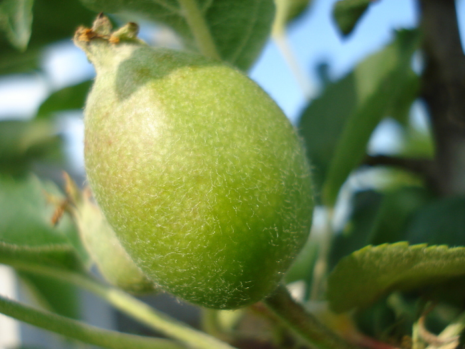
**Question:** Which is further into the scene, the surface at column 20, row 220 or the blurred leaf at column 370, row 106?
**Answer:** the surface at column 20, row 220

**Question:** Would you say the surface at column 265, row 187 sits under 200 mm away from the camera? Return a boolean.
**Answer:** true

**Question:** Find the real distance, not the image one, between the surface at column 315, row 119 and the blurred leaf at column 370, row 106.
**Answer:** approximately 38 mm

